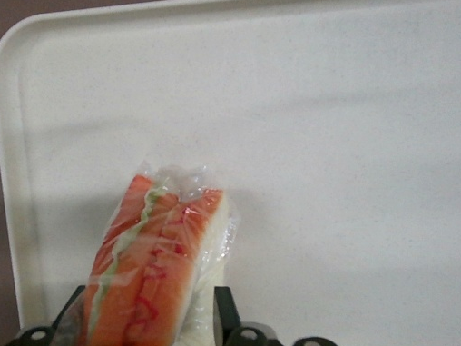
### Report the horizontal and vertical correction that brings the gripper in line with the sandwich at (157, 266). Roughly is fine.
right: 0 cm, up: 3 cm

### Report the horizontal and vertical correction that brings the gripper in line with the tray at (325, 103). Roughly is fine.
right: 9 cm, up: 9 cm

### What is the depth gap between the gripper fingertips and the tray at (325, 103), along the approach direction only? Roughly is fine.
approximately 4 cm

